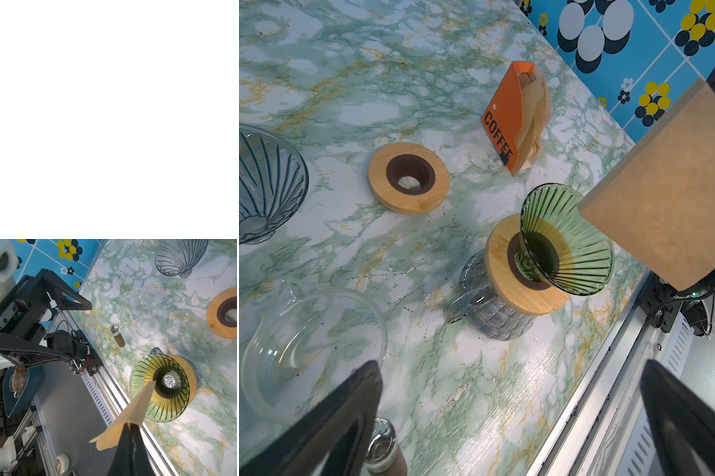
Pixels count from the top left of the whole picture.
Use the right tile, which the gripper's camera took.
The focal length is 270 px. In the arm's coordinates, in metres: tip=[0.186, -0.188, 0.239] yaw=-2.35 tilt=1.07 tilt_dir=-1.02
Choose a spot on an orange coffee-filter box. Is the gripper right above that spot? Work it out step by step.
Orange coffee-filter box: pixel (503, 119)
Spot straight below the gripper: (414, 390)
Gap right in the image ≈ 0.069 m
Gap up in the image ≈ 0.355 m
Image right, in the arm's axes = (cos(yaw), sin(yaw)) = (cos(-2.35), sin(-2.35)) = (-0.703, -0.711)
Image up, in the arm's axes = (-sin(yaw), cos(yaw)) = (0.711, -0.703)
Move = gap right * image right + gap up * image up = 0.069 * (-0.703, -0.711) + 0.355 * (0.711, -0.703) = (0.204, -0.299) m
Goal = tip + move = (0.186, -0.188) + (0.204, -0.299) = (0.390, -0.487) m
Length of the move = sqrt(0.204^2 + (-0.299)^2) = 0.362 m
Lined up (within 0.02 m)? 0.362 >= 0.02, so no
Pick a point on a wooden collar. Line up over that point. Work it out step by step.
Wooden collar: pixel (408, 178)
Spot straight below the gripper: (414, 390)
Gap right in the image ≈ -0.052 m
Gap up in the image ≈ 0.239 m
Image right, in the arm's axes = (cos(yaw), sin(yaw)) = (cos(-2.35), sin(-2.35)) = (-0.703, -0.711)
Image up, in the arm's axes = (-sin(yaw), cos(yaw)) = (0.711, -0.703)
Move = gap right * image right + gap up * image up = -0.052 * (-0.703, -0.711) + 0.239 * (0.711, -0.703) = (0.206, -0.131) m
Goal = tip + move = (0.186, -0.188) + (0.206, -0.131) = (0.392, -0.319) m
Length of the move = sqrt(0.206^2 + (-0.131)^2) = 0.244 m
Already lined up (within 0.02 m)? 0.244 >= 0.02, so no
